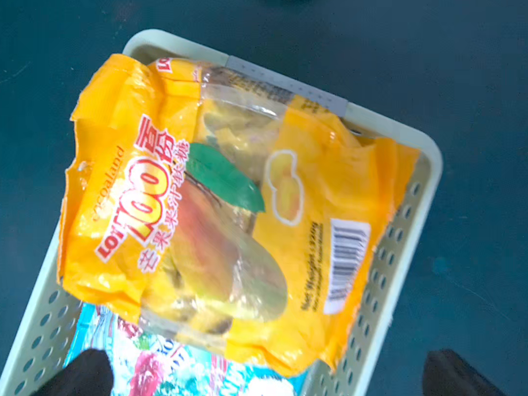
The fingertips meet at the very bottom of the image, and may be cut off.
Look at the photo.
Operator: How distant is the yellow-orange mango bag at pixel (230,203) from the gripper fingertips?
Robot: The yellow-orange mango bag at pixel (230,203) is 8.3 cm away.
